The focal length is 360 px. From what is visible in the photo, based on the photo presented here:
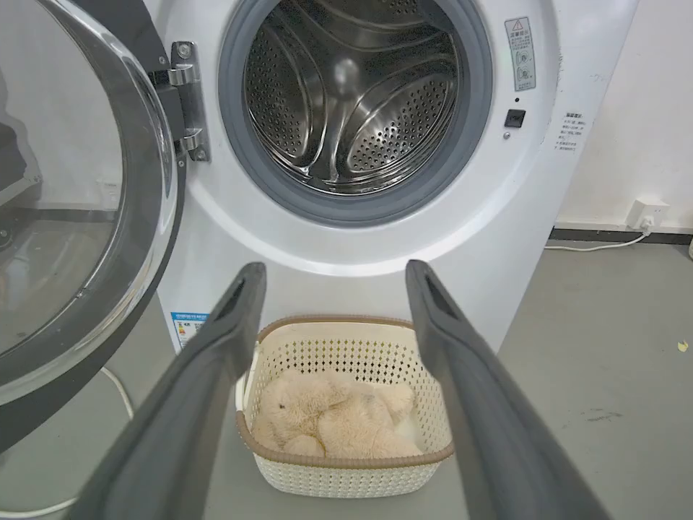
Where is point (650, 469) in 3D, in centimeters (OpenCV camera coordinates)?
(49.8, 34.4, 56.3)

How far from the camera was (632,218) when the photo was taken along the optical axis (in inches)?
44.08

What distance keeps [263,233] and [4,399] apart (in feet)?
1.16

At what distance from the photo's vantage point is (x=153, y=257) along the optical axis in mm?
316

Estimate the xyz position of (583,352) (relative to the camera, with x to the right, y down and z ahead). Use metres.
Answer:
(0.519, 0.205, 0.772)

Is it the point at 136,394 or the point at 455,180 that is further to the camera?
the point at 136,394

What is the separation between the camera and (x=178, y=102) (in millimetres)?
396

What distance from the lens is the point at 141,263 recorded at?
1.033 feet

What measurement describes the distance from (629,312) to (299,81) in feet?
3.20

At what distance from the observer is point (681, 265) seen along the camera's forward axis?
1.08m

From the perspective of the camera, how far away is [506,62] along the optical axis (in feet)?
1.34

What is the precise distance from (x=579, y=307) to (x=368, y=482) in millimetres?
741

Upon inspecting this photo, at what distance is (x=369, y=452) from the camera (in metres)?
0.47

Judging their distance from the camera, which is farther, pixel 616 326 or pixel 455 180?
pixel 616 326

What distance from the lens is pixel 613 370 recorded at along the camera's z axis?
2.414ft

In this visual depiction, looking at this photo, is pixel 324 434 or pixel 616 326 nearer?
pixel 324 434

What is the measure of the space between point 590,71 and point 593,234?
932 mm
